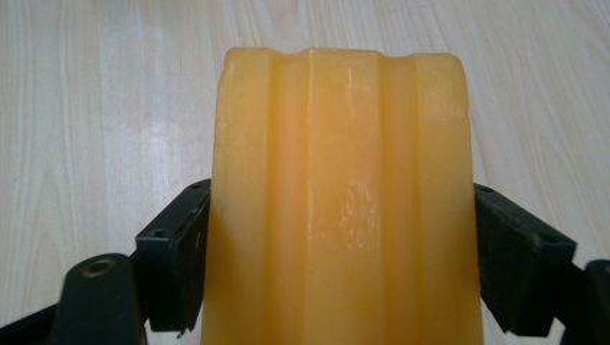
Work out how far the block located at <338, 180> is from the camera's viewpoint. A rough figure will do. About 0.08 m
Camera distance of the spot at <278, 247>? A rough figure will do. About 0.08 m
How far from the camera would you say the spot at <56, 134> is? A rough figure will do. About 0.22 m
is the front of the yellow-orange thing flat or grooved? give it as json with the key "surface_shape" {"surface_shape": "grooved"}
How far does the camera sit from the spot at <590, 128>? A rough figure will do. About 0.24 m
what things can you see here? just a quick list a yellow-orange ridged object, black gripper fingers, a light wood-grain surface
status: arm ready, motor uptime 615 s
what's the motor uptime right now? the motor uptime is 615 s.
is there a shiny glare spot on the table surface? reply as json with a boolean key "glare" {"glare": true}
